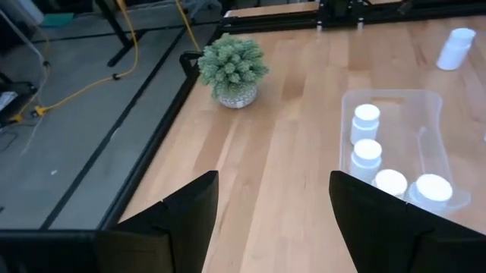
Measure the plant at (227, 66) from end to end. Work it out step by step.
True size ≈ 14.1 cm
Edges: (202, 83), (259, 47)
Size in pixels = √((259 - 202)² + (83 - 47)²) = 67 px
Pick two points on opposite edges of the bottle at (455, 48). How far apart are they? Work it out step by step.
True size ≈ 4.4 cm
Edges: (445, 43), (466, 54)
Size in pixels = √((466 - 445)² + (54 - 43)²) = 24 px
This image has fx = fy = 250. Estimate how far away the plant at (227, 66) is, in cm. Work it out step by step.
Depth = focal length · true size / size in pixels = 250 · 14.1 / 67 = 52.6 cm
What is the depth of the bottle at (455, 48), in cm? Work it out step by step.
Depth = focal length · true size / size in pixels = 250 · 4.4 / 24 = 45.8 cm
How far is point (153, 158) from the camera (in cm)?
53.4
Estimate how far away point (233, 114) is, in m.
0.57
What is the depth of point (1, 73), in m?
3.12
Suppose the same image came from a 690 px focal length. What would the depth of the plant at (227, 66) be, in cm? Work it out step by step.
Depth = focal length · true size / size in pixels = 690 · 14.1 / 67 = 145.2 cm
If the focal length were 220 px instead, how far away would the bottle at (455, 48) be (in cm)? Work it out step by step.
Depth = focal length · true size / size in pixels = 220 · 4.4 / 24 = 40.3 cm
